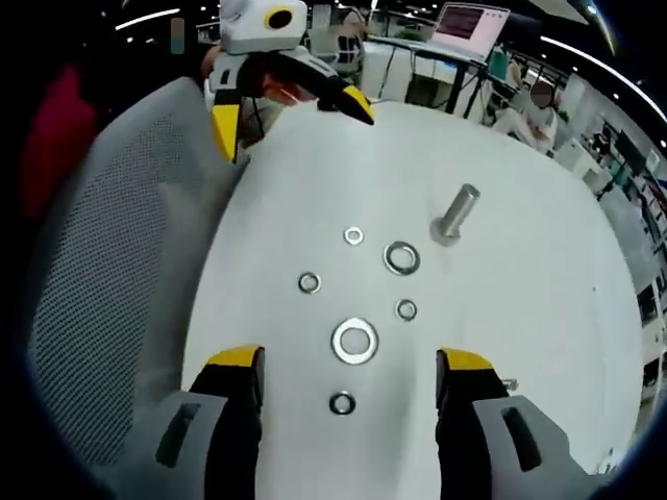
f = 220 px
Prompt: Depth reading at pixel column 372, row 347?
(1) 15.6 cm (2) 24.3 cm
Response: (1)

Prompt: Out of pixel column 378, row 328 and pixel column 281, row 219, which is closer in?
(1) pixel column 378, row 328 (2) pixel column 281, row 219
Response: (1)

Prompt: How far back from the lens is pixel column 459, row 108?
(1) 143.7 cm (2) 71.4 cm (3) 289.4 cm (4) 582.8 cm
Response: (1)

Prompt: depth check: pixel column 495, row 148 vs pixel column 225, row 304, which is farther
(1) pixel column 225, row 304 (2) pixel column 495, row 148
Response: (2)

